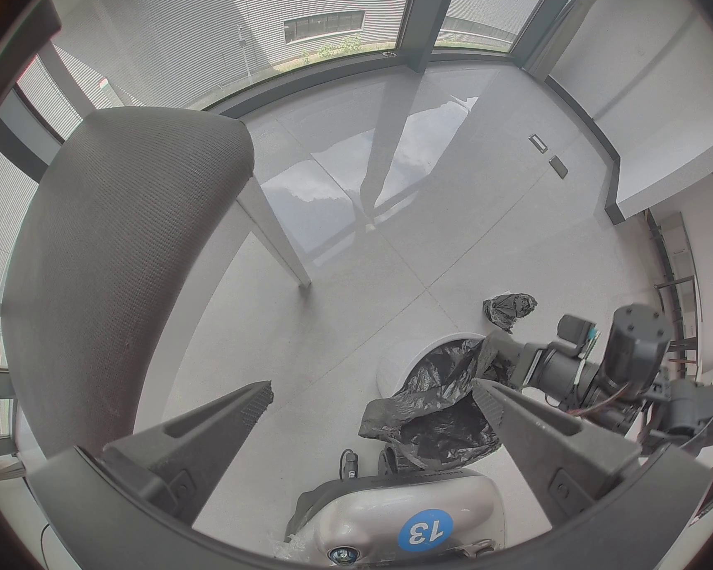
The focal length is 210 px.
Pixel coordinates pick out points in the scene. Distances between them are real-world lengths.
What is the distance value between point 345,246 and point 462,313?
377 mm

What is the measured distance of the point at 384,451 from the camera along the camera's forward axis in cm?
43.7

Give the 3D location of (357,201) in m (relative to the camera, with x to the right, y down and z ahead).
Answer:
(0.003, -0.241, 0.596)

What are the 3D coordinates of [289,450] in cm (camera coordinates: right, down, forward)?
(-17.1, 41.9, 45.2)

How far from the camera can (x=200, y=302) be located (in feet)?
0.484

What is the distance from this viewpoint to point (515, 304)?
16.59 inches

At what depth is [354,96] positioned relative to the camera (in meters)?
0.685

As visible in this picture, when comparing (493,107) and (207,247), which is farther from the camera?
(493,107)

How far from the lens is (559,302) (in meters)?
0.608

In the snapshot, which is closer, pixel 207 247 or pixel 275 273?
pixel 207 247

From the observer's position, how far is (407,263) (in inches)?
22.65

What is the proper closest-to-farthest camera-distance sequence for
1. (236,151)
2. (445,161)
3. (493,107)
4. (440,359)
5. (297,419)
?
(236,151) → (440,359) → (297,419) → (445,161) → (493,107)

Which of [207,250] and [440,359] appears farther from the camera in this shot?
[440,359]

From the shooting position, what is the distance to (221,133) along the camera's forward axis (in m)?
0.107

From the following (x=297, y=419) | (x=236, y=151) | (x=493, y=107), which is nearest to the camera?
(x=236, y=151)

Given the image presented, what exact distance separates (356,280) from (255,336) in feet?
0.955

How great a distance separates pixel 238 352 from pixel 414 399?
1.414 ft

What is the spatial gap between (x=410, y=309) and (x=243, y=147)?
51.2 cm

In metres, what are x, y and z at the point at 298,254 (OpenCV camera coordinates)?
(-0.153, -0.078, 0.550)

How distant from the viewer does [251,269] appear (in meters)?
0.529

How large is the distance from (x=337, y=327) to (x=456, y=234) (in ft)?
1.466

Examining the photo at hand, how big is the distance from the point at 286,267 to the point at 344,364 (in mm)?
288

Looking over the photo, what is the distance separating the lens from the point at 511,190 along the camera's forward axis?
26.69 inches
